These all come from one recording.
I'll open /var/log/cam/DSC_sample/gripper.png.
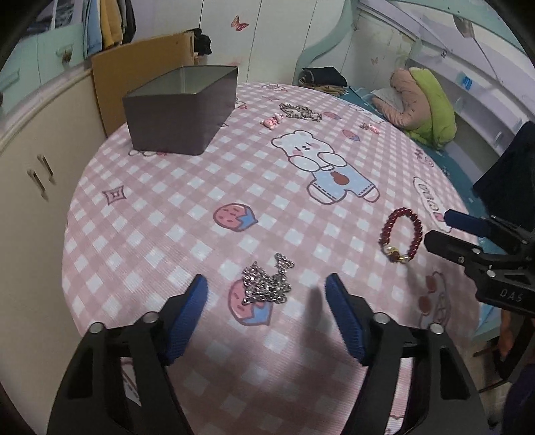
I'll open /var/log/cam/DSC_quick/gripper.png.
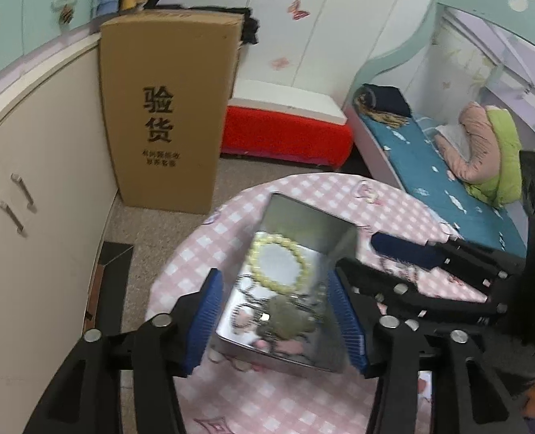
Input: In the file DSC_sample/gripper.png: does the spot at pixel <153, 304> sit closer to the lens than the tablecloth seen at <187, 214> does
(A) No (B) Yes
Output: B
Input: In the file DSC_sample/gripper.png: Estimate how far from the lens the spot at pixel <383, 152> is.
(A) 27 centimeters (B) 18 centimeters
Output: A
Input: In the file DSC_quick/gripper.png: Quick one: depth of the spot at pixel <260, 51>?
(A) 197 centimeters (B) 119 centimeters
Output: B
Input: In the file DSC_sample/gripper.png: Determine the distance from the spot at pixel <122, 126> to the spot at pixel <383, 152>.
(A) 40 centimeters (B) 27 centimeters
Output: A
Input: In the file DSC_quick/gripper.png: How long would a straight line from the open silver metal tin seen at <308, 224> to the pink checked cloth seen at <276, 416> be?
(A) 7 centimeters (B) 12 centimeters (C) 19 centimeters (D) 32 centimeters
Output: C
